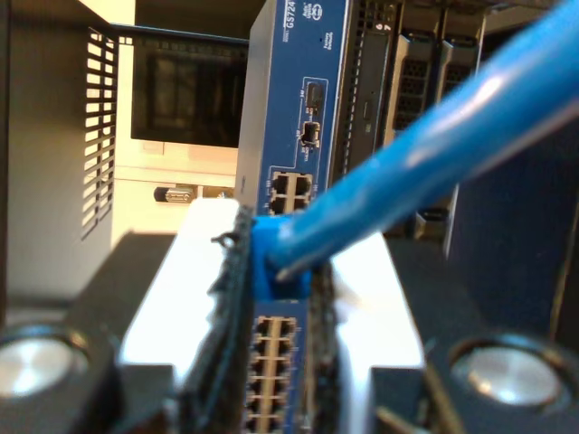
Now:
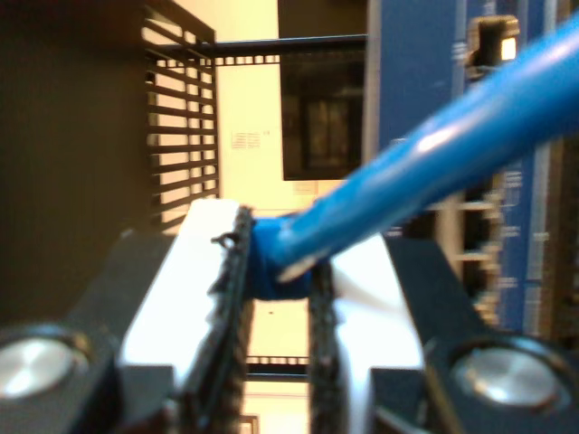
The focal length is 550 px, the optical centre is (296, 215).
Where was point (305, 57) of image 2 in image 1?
[176, 38]
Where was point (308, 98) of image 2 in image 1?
[156, 56]
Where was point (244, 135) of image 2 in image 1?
hidden
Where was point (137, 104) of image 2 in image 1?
[79, 85]
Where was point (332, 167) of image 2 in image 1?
[178, 128]
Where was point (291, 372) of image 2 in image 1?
hidden
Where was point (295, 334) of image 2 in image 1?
hidden
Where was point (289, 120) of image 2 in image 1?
[137, 76]
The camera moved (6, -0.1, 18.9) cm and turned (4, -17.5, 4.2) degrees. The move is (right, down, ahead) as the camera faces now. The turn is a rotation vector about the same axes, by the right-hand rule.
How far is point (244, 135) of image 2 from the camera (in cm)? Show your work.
Same point in image 1: hidden, so can't triangulate
Estimated depth ≈ 238.1 cm
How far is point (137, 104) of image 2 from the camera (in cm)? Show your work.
Same point in image 1: (79, 85)
Lens distortion: small
Without the rotation = (79, 85) rotated by (-4, 17.5, -4.2) degrees = (252, 142)
Shift in x = 252 − 137 = 115 px
Pixels from centre = 252 − 296 = -44 px
Depth = (focal length × move right − pixels from centre × move ahead) / shift = (550 × 6 − (-44) × 18.9) / 115 = (3300 − (-831.6)) / 115 = 4131.6 / 115 = 35.9 cm
